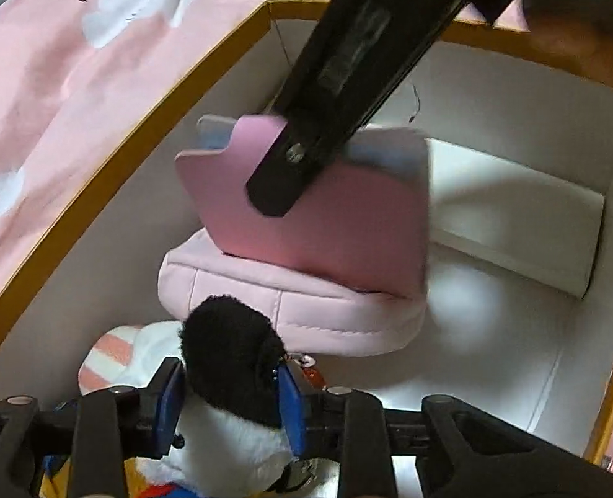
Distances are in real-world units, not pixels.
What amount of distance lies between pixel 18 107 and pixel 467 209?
39.2cm

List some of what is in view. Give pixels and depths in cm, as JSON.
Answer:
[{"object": "orange-rimmed white box", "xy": [83, 226], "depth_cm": 18.7}, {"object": "pink padded pouch", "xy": [295, 306], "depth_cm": 16.7}, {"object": "case", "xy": [331, 226], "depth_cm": 15.2}]

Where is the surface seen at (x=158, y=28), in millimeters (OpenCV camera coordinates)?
(-154, -245, 447)

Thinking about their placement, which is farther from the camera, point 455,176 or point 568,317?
point 455,176

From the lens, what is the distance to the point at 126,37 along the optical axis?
1.391ft

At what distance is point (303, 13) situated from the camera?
23.2cm

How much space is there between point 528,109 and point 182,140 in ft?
0.576

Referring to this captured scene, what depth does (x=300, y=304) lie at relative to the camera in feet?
0.546

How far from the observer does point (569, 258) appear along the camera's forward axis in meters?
0.207

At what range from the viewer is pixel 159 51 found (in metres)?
0.411

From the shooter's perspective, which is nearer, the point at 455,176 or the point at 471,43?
the point at 471,43

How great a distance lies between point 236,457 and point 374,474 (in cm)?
9.5

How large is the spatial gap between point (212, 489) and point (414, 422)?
96 millimetres

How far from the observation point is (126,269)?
213mm

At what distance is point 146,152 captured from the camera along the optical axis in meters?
0.204

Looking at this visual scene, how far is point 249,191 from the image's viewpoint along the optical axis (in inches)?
5.64

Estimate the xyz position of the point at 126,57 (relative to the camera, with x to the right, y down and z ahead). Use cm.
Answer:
(-17.0, -19.0, 40.0)

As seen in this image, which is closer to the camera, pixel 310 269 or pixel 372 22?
pixel 372 22
